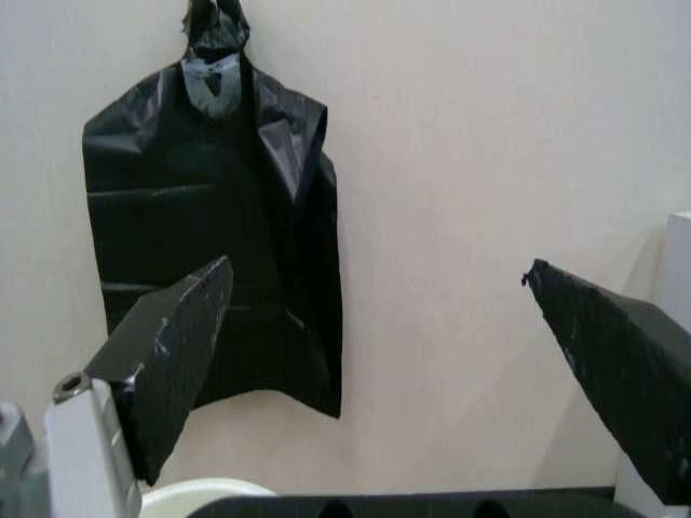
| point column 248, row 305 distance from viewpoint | 49.5 centimeters |
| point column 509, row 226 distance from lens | 51.2 centimeters |
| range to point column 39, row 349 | 53.8 centimeters |
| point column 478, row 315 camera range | 54.0 centimeters |
